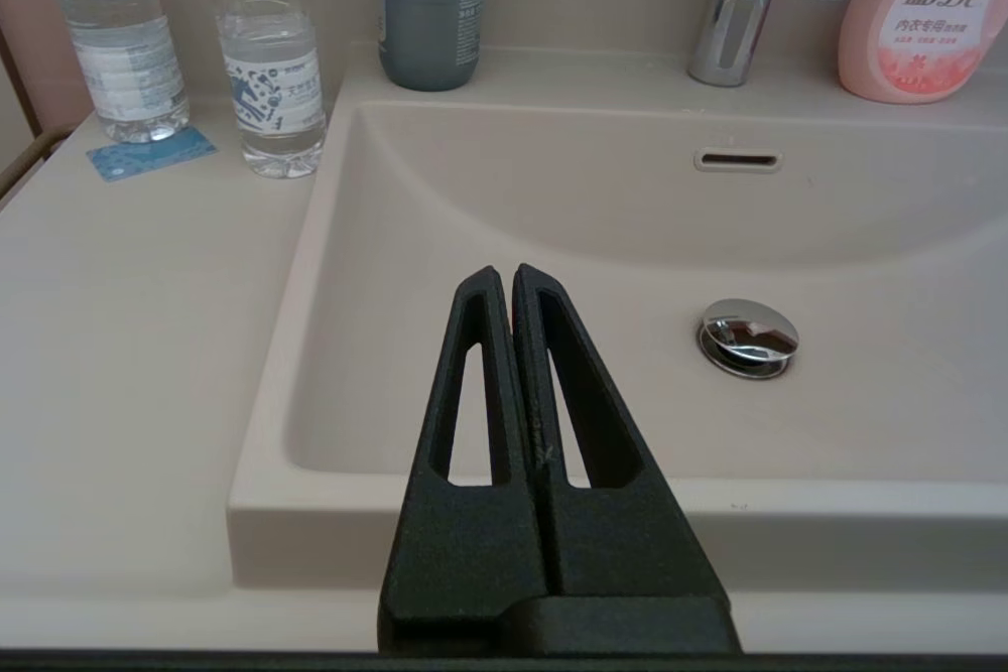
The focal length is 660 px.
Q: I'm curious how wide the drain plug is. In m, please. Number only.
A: 0.064
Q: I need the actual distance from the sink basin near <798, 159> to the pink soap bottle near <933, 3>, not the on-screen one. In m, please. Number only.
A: 0.132
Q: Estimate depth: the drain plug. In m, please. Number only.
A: 0.452
